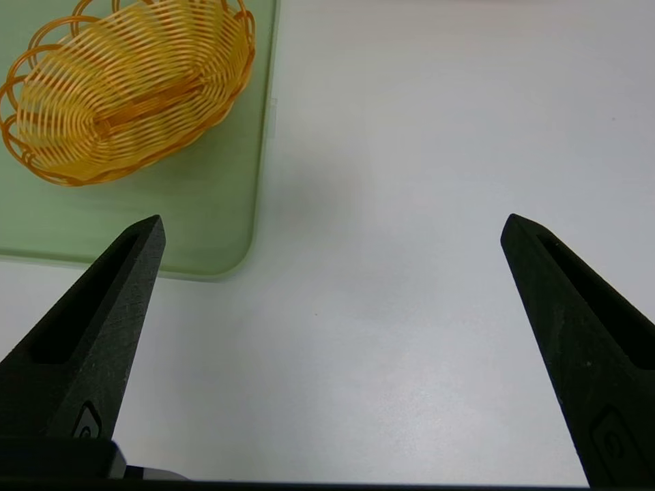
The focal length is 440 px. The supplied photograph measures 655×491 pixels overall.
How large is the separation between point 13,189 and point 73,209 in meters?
0.051

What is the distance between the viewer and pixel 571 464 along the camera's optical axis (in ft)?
1.035

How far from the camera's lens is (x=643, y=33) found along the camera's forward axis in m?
0.343

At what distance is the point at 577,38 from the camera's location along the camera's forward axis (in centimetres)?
34.2

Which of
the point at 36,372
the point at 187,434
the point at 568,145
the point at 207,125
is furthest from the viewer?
the point at 568,145

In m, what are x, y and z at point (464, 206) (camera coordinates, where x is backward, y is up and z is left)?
(-0.330, 0.028, -0.099)

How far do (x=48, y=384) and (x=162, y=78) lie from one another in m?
0.298

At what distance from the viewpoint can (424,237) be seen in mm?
327

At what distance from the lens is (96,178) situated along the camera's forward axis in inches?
11.08

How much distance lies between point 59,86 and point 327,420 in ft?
0.991

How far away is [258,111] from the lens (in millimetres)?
332

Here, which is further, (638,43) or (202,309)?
(638,43)

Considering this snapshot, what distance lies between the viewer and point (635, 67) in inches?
13.41

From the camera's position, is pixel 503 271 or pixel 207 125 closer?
pixel 207 125

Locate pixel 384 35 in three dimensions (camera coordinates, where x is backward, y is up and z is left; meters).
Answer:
(-0.340, 0.160, -0.043)

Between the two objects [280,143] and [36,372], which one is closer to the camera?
[36,372]

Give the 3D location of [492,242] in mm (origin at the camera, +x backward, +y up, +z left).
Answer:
(-328, 2, -118)

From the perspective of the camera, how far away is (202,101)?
313mm

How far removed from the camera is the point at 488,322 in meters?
0.323

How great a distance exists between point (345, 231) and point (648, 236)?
8.44 inches

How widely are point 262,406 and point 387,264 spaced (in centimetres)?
13.7

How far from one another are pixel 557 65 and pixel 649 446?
338 millimetres

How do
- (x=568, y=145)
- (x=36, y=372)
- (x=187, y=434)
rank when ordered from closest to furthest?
(x=36, y=372), (x=187, y=434), (x=568, y=145)
